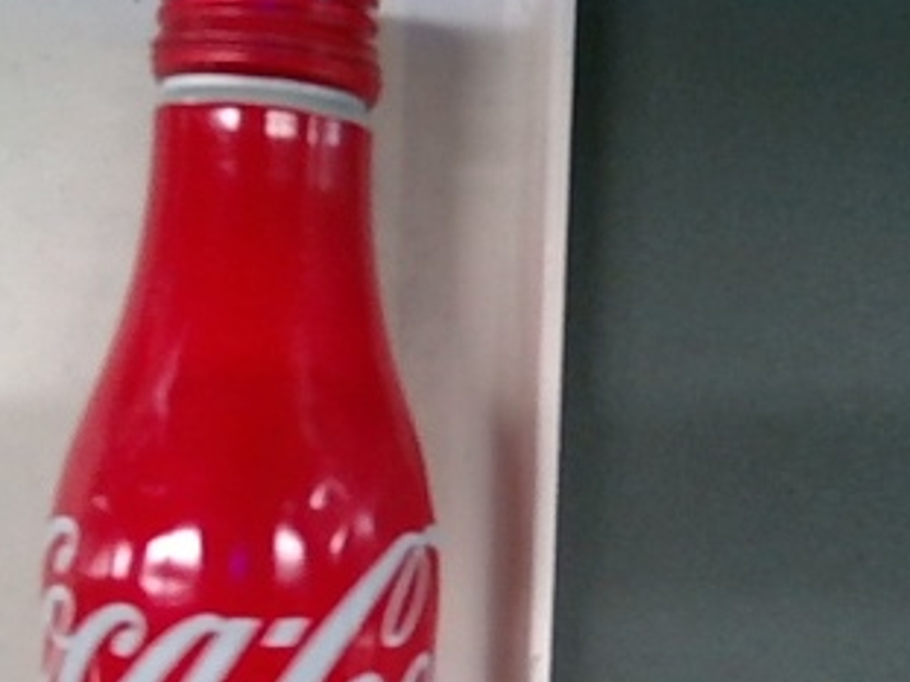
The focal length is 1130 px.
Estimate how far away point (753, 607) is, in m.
0.18
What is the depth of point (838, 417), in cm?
17.8
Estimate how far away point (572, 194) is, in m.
0.17
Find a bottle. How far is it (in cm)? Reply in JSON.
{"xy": [244, 566], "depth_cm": 12.7}
